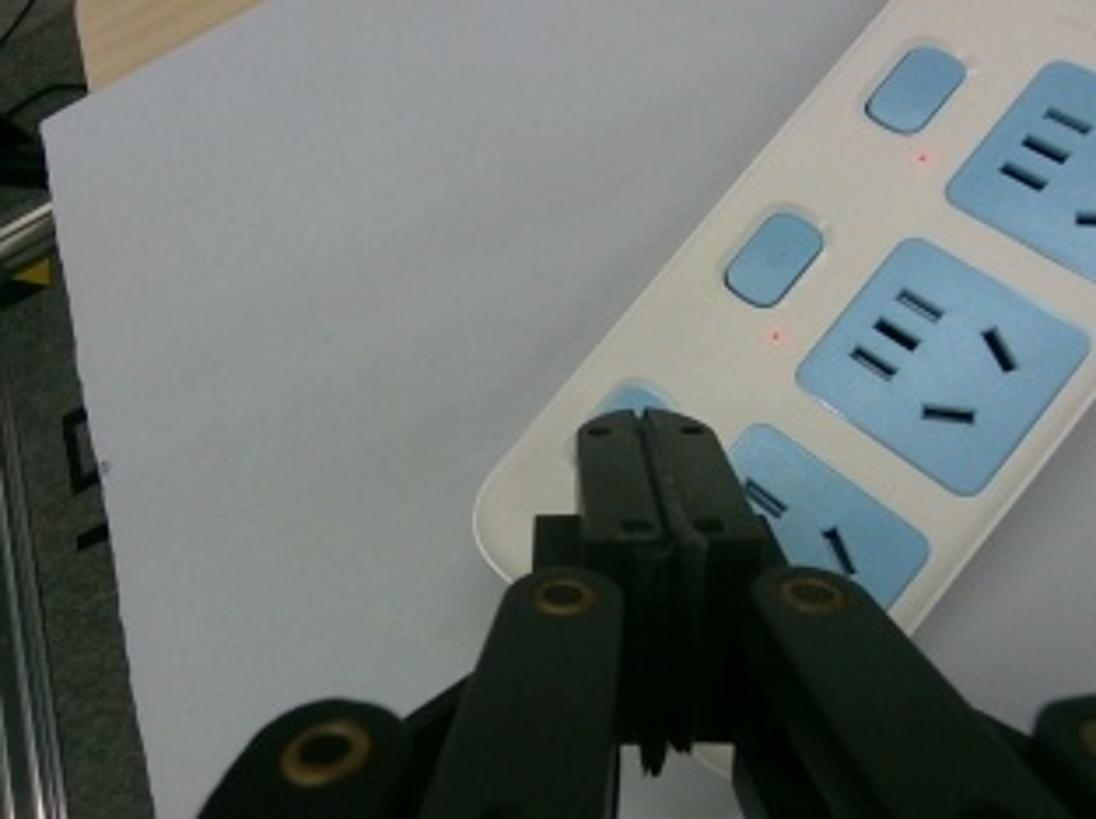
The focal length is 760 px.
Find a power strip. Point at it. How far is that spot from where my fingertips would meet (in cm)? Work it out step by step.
Where the fingertips would meet: pixel (642, 471), depth ~ 11.4 cm
Power strip: pixel (901, 306), depth ~ 12.9 cm
Forward = object depth - fingertip depth = 12.9 - 11.4 = 1.5 cm
Right of the fingertips ~ 4.5 cm
Down from the fingertips ~ -2.7 cm
Distance = sqrt(forward**2 + right**2 + down**2) = sqrt(1.5**2 + 4.5**2 + (-2.7)**2) = 5.5 cm
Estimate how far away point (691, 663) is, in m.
0.080
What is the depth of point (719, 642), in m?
0.079
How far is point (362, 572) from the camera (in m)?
0.171
